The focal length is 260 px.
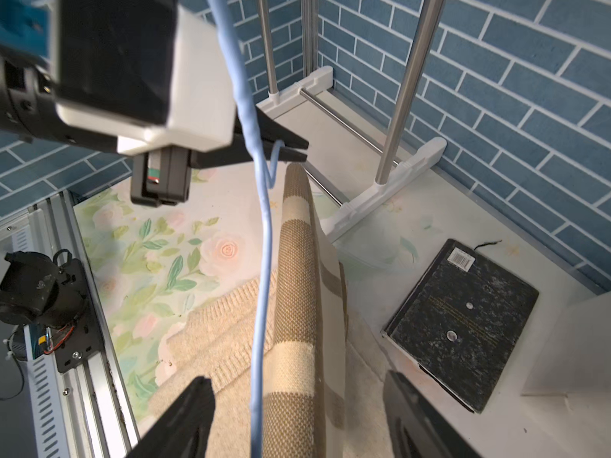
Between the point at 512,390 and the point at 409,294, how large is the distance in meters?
0.179

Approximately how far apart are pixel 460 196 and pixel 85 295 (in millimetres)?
762

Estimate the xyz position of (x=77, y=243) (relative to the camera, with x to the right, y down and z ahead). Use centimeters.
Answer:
(-48.6, 3.0, 51.9)

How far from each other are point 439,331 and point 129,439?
0.491 m

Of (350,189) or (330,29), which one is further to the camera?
(330,29)

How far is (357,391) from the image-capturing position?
368 mm

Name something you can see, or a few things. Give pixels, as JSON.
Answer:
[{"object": "blue hanger", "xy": [267, 238]}]

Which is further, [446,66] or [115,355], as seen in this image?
[446,66]

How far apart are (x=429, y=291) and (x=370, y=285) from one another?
0.094 m

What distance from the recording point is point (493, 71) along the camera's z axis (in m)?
0.447

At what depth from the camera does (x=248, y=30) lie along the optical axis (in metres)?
0.627

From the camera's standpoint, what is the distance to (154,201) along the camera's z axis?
15.3 cm

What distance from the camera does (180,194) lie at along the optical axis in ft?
0.499

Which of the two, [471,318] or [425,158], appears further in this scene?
[425,158]

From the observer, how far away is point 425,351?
39.3 cm

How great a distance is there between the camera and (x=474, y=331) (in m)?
0.406

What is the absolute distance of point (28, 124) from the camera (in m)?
0.133

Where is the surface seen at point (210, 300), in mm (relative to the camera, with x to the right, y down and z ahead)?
(-174, 122, 456)
